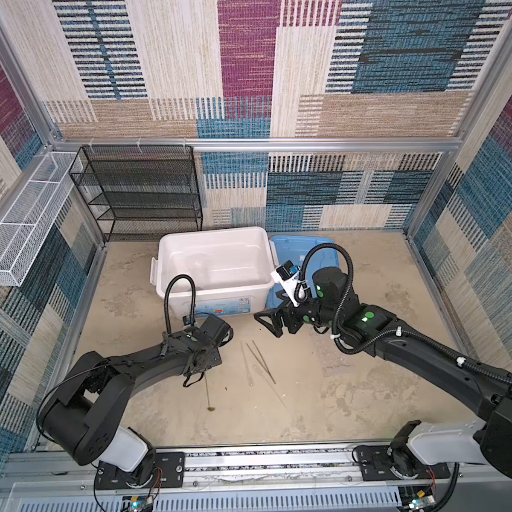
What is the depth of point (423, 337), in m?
0.53
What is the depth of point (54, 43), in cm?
77.2
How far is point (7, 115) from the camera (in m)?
0.80
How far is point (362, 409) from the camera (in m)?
0.83
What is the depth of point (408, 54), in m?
0.81
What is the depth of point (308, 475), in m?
0.74
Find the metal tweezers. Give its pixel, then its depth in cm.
(266, 368), 90.1 cm
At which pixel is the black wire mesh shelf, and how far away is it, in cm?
(128, 189), 110.9 cm
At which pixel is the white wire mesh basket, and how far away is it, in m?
(8, 260), 0.711 m
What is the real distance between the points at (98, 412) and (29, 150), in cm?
77.5
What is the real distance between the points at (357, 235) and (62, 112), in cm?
104.6
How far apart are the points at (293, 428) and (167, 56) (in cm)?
97.0
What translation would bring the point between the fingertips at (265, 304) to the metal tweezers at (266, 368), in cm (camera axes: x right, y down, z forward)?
0.9, 19.1, 12.3
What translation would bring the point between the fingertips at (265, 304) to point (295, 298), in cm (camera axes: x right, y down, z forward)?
5.6, -2.4, -9.8
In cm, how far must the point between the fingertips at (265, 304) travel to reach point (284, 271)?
13.8
